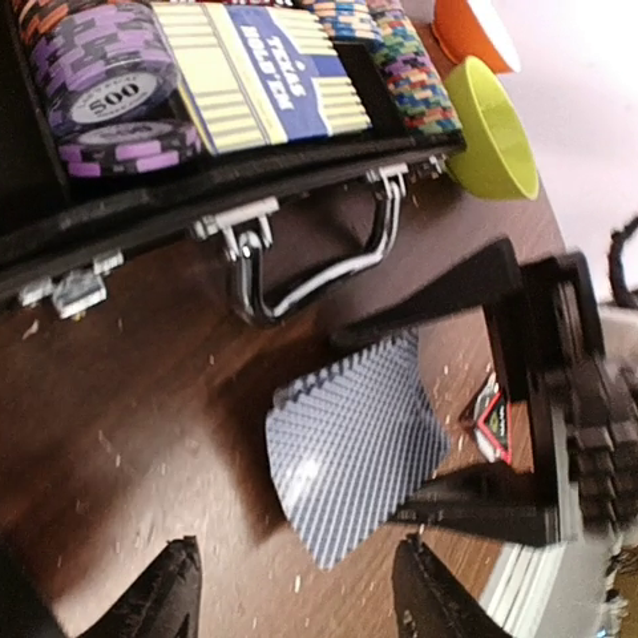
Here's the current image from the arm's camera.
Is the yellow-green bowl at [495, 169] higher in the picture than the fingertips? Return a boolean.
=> True.
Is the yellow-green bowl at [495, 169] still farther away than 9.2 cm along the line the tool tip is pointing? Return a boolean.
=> true
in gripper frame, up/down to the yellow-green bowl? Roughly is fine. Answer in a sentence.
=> The up/down offset of the yellow-green bowl from the tool axis, in the tool frame, is 7 cm up.
